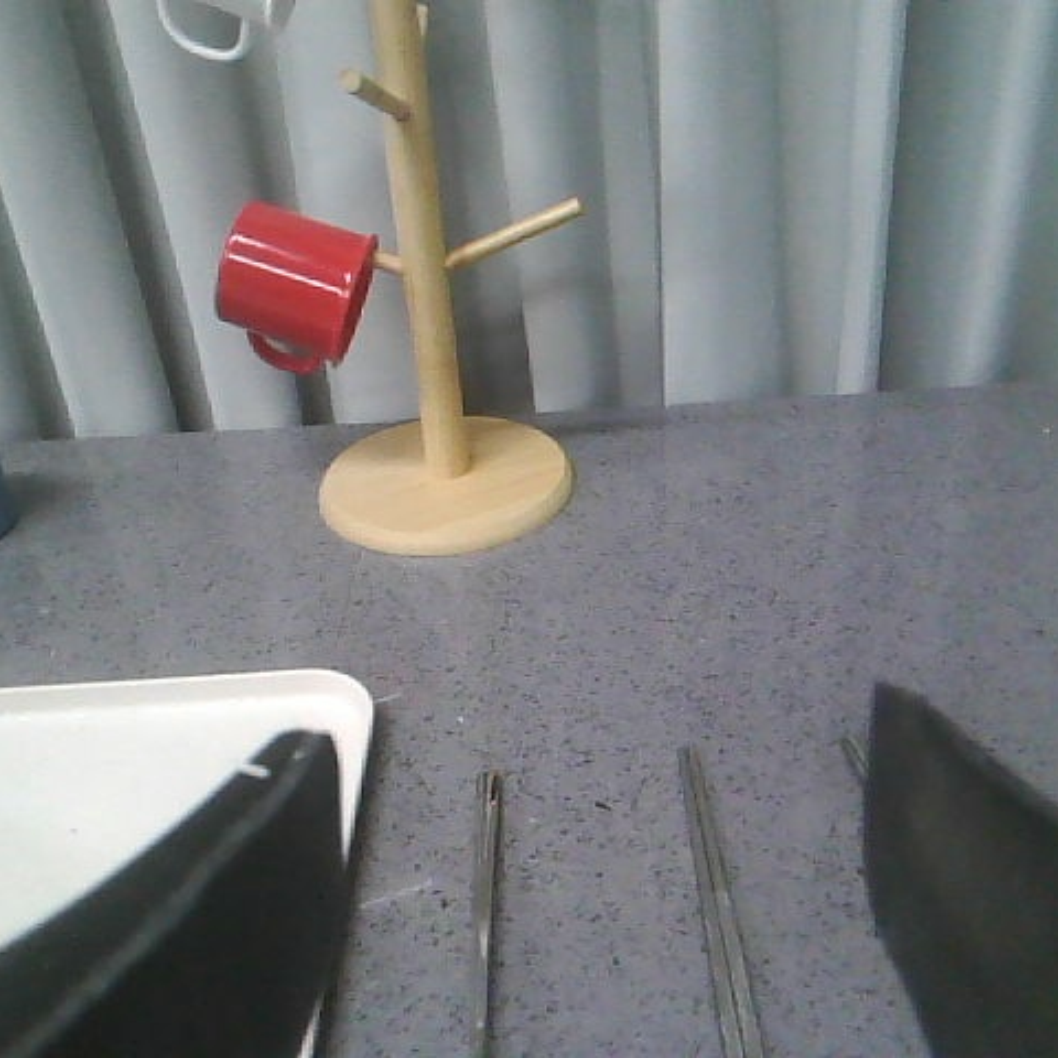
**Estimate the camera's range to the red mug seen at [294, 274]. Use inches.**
21.5

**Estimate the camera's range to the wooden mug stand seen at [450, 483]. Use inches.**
24.8

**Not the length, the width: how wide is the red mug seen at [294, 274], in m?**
0.071

